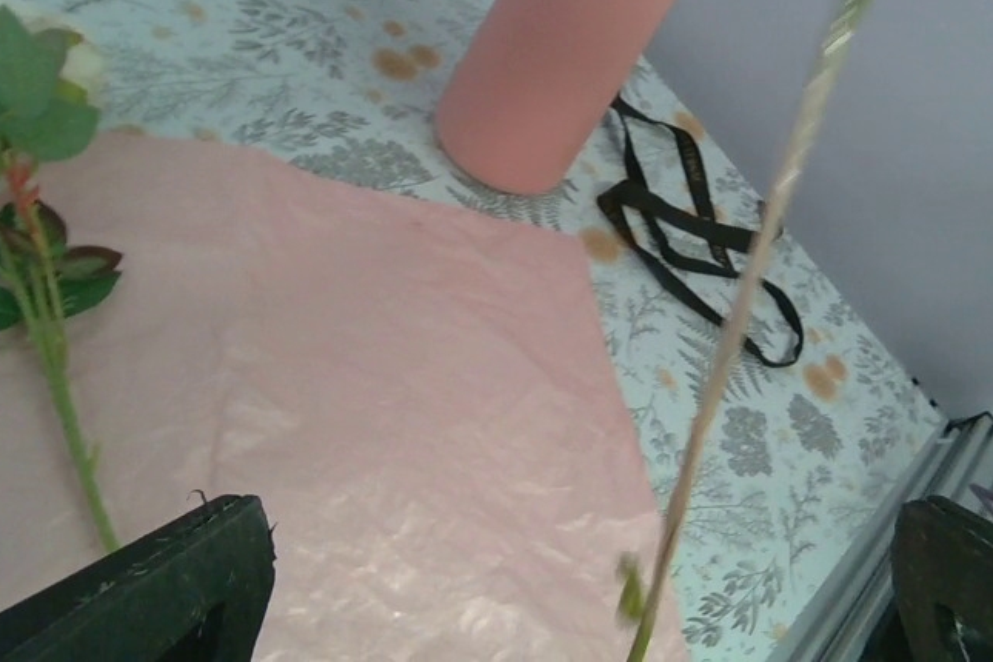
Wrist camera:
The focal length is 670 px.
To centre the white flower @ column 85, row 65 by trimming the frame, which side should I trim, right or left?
Right.

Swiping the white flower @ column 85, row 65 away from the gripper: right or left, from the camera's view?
Left.

